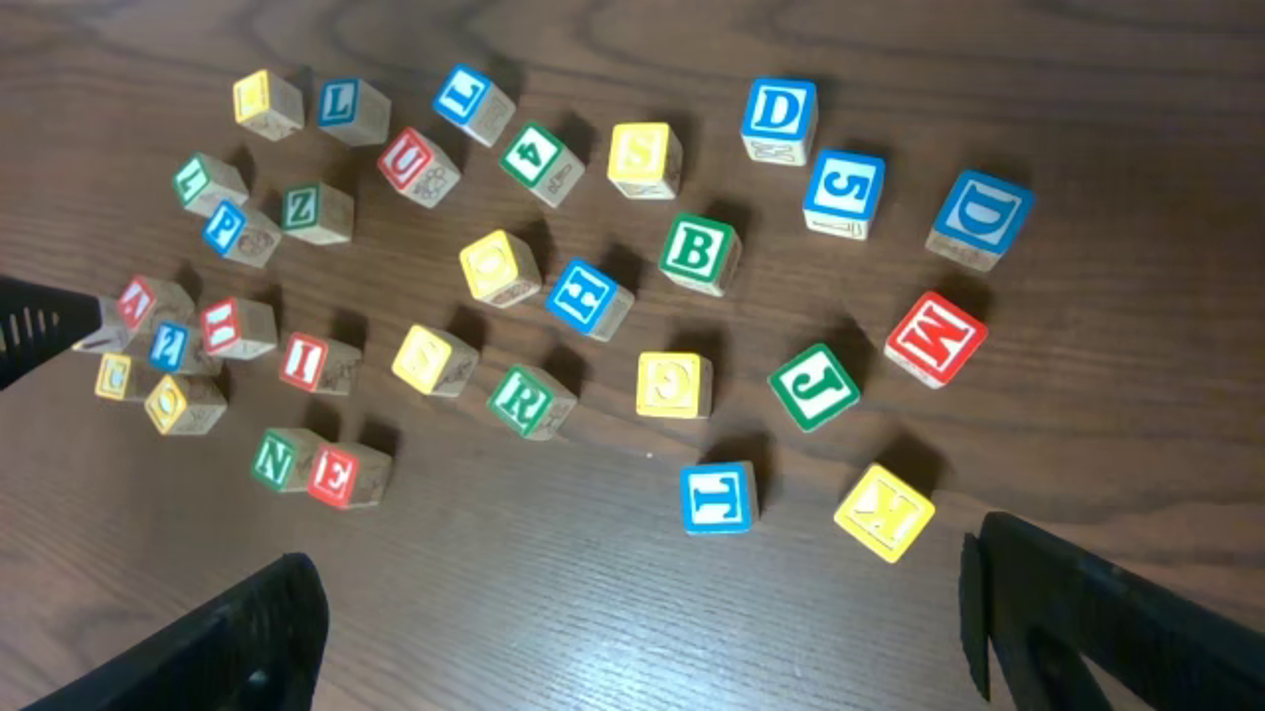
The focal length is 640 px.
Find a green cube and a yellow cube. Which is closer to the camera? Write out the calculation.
Green cube: at (704, 245), depth ≈ 30.7 cm
Yellow cube: at (884, 512), depth ≈ 26.7 cm
Depths: 26.7 < 30.7
Closer to the camera: yellow cube
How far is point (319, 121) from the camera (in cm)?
40.2
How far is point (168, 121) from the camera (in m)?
0.496
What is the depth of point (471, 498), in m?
0.366
